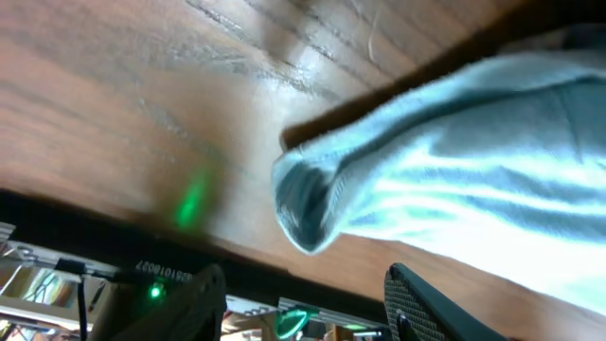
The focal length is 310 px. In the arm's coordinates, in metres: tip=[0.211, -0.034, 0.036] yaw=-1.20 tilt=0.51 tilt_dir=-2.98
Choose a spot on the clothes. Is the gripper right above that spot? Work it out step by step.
Clothes: pixel (312, 205)
Where the gripper would land: (317, 164)
Offset right in the picture: about -0.001 m
Offset up in the picture: about -0.016 m
Picture right, in the arm's axes = (cos(yaw), sin(yaw)) = (cos(-1.20), sin(-1.20)) = (0.362, -0.932)
Picture up, in the arm's axes = (-sin(yaw), cos(yaw)) = (0.932, 0.362)
Move = offset right * picture right + offset up * picture up = -0.001 * (0.362, -0.932) + (-0.016) * (0.932, 0.362) = (-0.015, -0.005) m
Target = tip + move = (0.211, -0.034) + (-0.015, -0.005) = (0.196, -0.039) m
Length of the move = sqrt((-0.015)^2 + (-0.005)^2) = 0.016 m
Lined up (within 0.02 m)? 0.016 < 0.02, so yes
